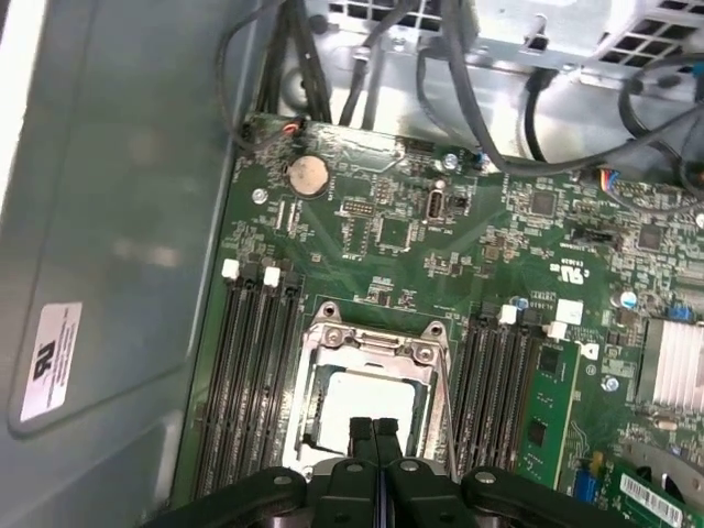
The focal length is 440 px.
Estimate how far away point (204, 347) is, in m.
0.223
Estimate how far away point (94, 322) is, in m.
0.132
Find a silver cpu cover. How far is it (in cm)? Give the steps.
Location: (358, 371)
Edges: (296, 383), (443, 410)
Span in pixels = sqrt((443 - 296)**2 + (410 - 383)**2) = 149 px
Real span ~ 7.6 cm
Depth = focal length * real span / span in pixels = 440 * 7.6 / 149 = 22.4 cm
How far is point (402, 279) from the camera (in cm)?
22.5
